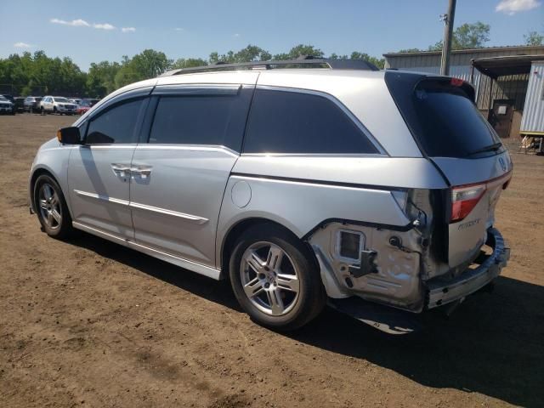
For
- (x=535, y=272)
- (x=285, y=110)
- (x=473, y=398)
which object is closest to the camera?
(x=473, y=398)

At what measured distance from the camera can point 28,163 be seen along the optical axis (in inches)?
444

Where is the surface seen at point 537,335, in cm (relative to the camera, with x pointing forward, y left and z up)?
(342, -209, -103)

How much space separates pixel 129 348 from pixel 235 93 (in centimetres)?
212

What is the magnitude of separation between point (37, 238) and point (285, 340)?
3689mm

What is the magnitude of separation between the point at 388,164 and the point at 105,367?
2.25m

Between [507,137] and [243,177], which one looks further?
[507,137]

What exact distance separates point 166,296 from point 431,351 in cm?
226

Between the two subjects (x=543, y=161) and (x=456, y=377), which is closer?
(x=456, y=377)

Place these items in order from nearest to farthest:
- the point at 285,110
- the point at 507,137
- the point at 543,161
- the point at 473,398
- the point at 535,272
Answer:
1. the point at 473,398
2. the point at 285,110
3. the point at 535,272
4. the point at 543,161
5. the point at 507,137

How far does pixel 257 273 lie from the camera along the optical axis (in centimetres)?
336

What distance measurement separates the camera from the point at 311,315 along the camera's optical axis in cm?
315

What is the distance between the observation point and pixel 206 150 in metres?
3.61

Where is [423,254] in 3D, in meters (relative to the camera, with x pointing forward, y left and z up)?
(2.64, -0.92, -0.31)

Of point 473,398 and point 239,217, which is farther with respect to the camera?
point 239,217

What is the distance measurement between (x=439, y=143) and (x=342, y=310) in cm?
128

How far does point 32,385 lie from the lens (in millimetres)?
2668

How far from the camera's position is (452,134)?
289cm

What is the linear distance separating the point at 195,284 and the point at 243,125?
169 cm

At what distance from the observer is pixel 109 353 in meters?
3.03

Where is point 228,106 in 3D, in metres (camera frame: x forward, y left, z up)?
(3.61, 0.36, 0.81)

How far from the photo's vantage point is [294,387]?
272cm

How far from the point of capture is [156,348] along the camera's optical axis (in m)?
3.10
